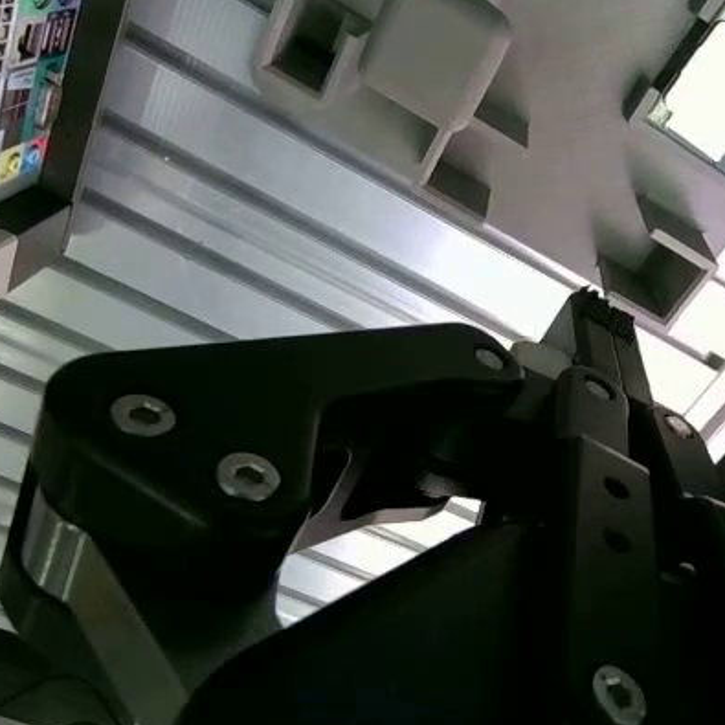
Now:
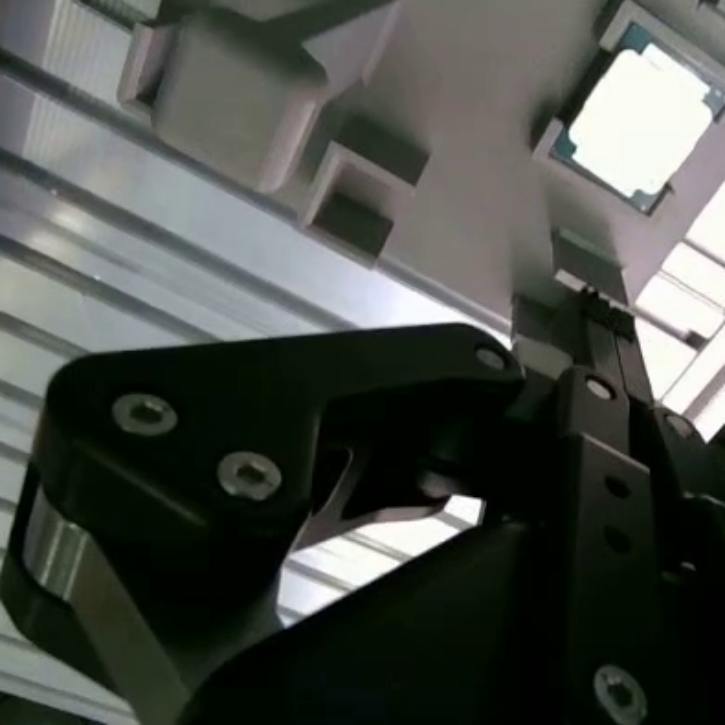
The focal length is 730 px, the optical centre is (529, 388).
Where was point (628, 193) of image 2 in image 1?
[716, 158]
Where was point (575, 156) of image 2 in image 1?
[669, 123]
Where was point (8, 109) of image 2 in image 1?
[132, 80]
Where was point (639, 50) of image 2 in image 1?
out of view
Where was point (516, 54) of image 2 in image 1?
[616, 26]
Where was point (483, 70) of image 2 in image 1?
[584, 42]
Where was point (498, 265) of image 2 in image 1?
[586, 229]
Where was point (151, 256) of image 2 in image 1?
[254, 221]
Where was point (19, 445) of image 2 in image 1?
hidden
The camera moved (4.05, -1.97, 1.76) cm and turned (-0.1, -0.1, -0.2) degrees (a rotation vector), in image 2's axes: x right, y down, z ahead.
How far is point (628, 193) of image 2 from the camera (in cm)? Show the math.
In image 1: (716, 158)
Lens distortion: small
Corrected for the turn = (716, 158) rotated by (0.1, 0.1, 0.2) degrees = (718, 157)
Disparity in x = 718 − 628 = 90 px
Pixels from centre = 718 − 529 = 189 px
Depth = (focal length × move right − pixels from centre × move ahead) ÷ disparity = (730 × 4.05 − 189 × 1.76) ÷ 90 = (2956.5 − 332.64) ÷ 90 = 2623.86 ÷ 90 = 29.2 cm
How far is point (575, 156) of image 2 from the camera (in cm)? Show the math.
In image 1: (669, 123)
Lens distortion: small
Corrected for the turn = (669, 123) rotated by (0.1, 0.1, 0.2) degrees = (671, 122)
Disparity in x = 671 − 575 = 96 px
Pixels from centre = 671 − 529 = 142 px
Depth = (focal length × move right − pixels from centre × move ahead) ÷ disparity = (730 × 4.05 − 142 × 1.76) ÷ 96 = (2956.5 − 249.92) ÷ 96 = 2706.58 ÷ 96 = 28.2 cm
